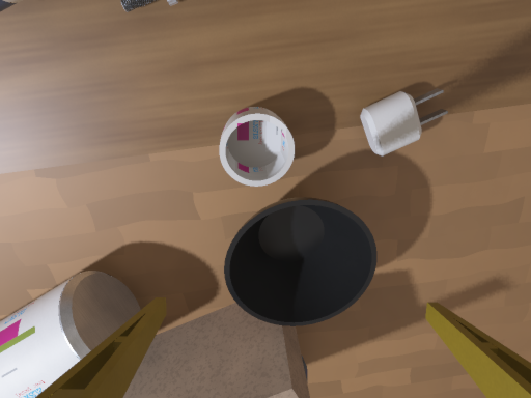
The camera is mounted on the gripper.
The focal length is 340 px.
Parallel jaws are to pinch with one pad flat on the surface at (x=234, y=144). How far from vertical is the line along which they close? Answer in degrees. 1
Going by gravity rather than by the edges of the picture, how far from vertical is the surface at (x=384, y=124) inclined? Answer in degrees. 89
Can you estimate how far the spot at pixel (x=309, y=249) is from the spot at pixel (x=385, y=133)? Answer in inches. 4
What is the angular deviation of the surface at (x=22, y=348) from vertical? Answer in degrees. 47
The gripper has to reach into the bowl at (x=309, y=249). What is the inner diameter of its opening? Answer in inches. 3
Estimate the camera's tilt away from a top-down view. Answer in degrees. 26
